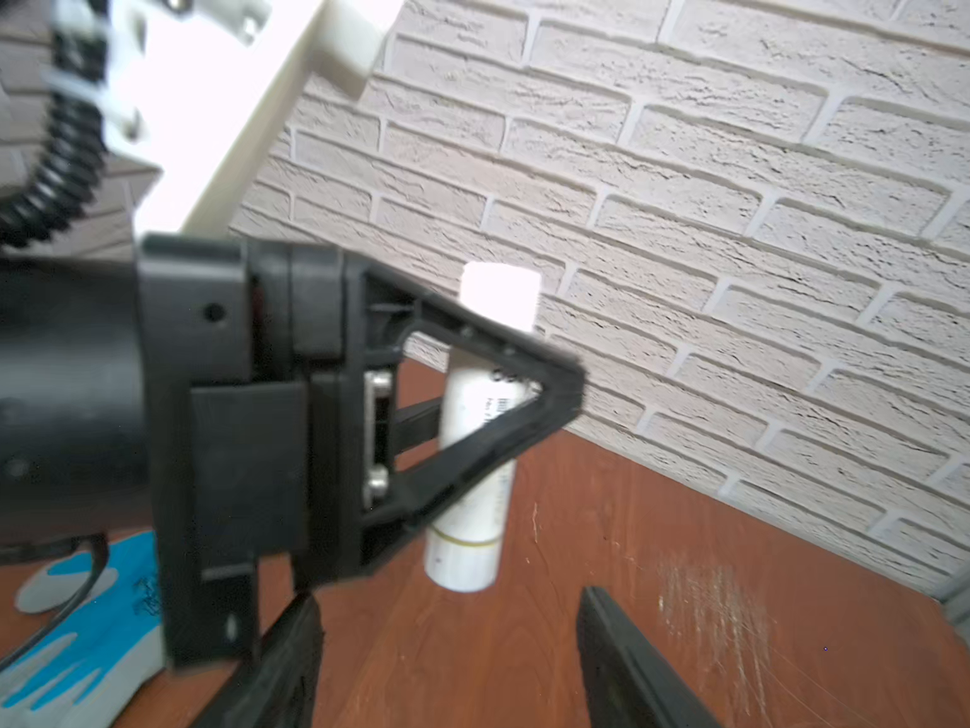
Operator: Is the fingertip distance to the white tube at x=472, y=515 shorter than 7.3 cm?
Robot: Yes.
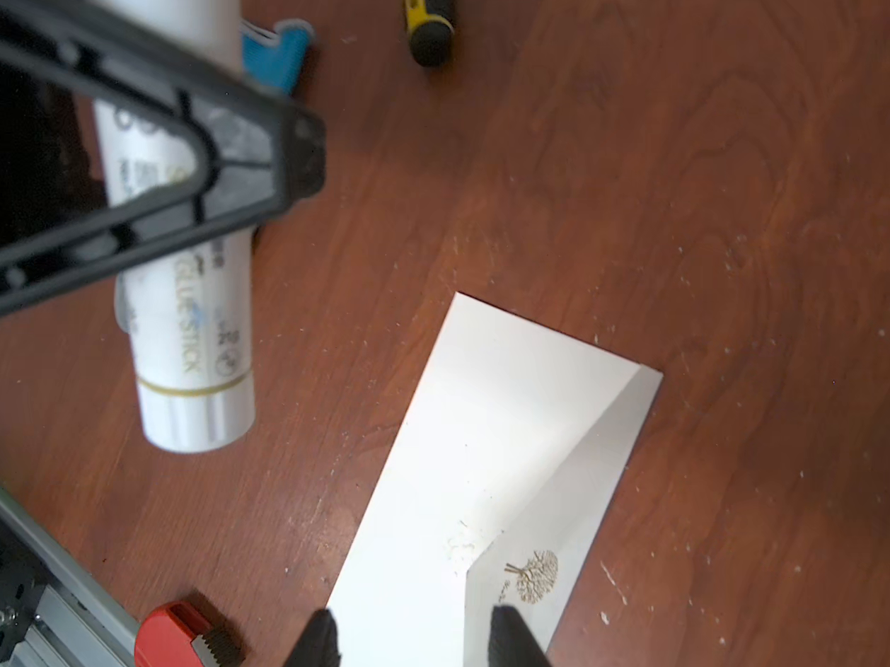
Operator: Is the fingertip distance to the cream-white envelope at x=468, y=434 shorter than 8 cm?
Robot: No.
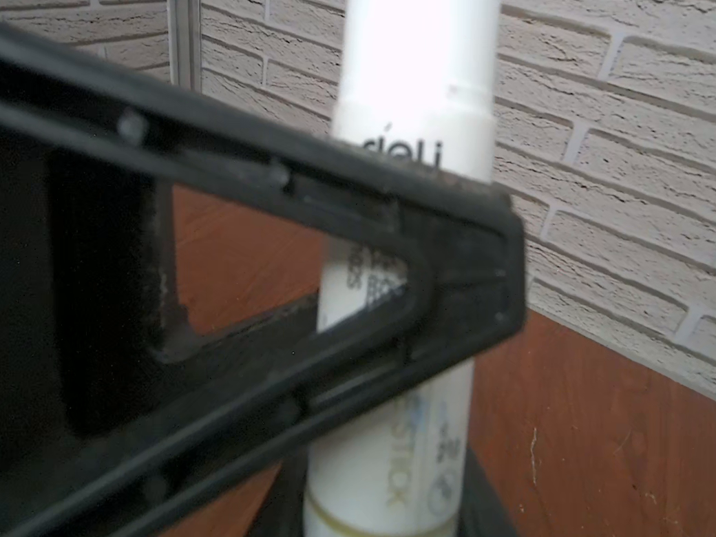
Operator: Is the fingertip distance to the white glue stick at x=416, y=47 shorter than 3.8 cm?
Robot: No.
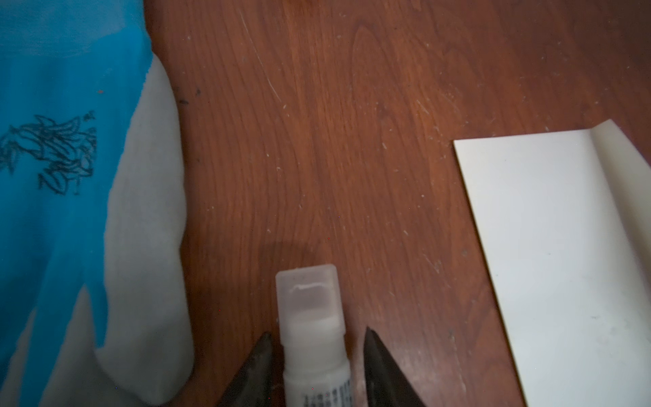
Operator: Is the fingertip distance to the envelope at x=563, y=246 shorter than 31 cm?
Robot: Yes.
